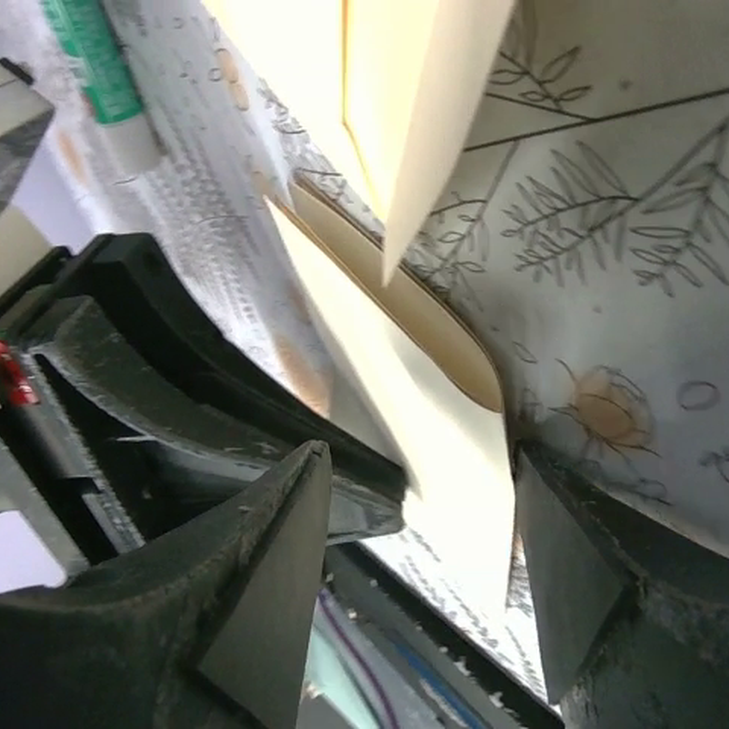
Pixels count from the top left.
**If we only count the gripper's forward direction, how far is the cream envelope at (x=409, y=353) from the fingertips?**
About 3.1 centimeters.

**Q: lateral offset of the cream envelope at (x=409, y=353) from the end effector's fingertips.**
About 0.4 centimeters to the left, I think.

